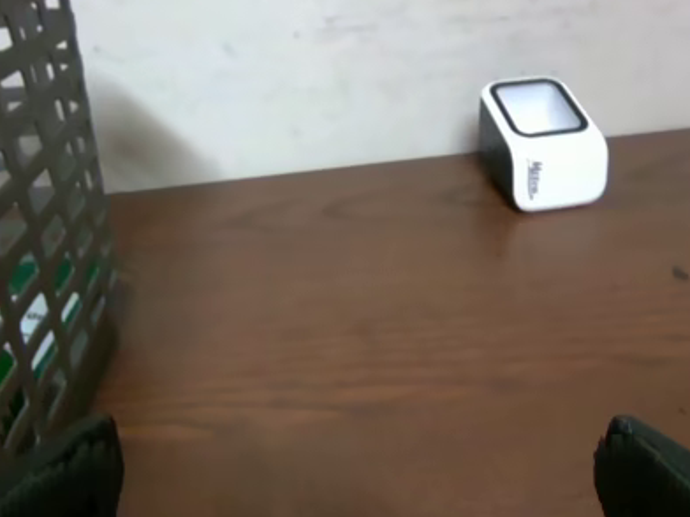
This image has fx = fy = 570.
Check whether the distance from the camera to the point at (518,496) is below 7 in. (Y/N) N
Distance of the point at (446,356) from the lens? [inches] 14.1
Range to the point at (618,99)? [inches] 24.7
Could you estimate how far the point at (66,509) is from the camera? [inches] 3.3
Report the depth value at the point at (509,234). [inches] 18.8
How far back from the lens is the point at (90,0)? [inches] 20.3
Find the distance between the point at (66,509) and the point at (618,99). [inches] 26.8
